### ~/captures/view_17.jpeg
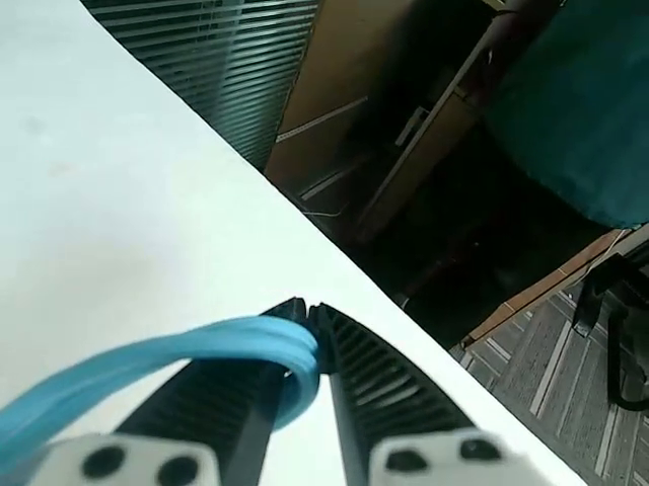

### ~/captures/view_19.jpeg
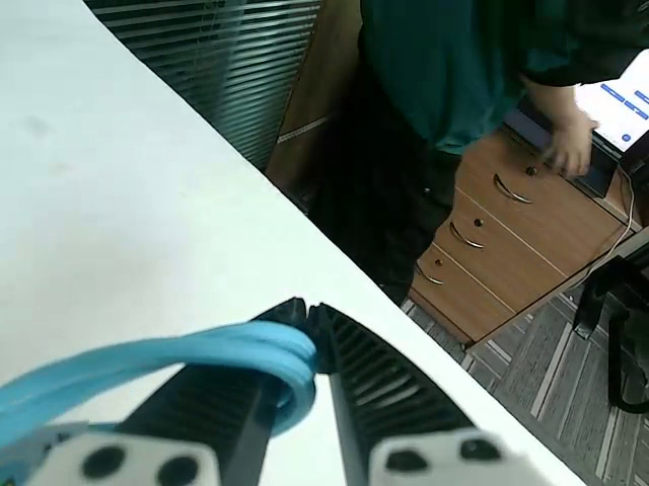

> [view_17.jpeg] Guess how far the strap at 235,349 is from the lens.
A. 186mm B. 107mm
B
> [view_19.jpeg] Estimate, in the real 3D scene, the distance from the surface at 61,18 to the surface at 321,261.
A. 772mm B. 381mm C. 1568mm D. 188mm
B
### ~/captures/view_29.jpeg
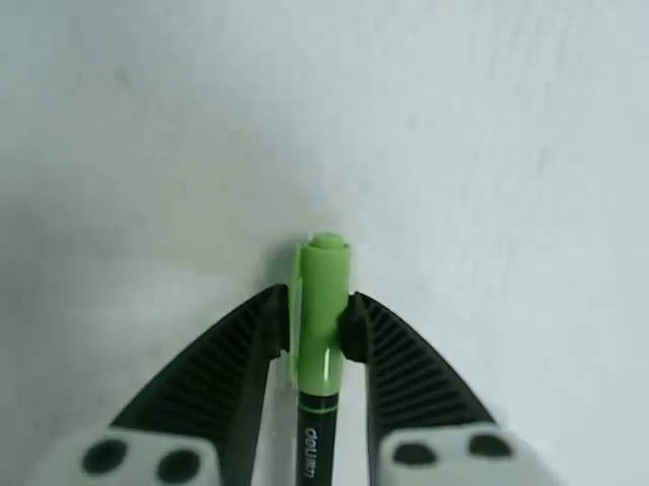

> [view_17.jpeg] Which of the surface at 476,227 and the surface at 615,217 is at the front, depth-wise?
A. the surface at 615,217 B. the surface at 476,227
A
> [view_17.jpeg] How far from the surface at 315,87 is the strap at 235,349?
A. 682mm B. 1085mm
B
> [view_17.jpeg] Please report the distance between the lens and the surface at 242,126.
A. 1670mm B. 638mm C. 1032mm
C
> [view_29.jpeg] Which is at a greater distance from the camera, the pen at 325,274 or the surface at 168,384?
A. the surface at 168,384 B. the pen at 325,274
B
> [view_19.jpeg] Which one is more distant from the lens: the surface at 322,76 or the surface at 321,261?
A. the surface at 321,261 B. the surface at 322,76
B
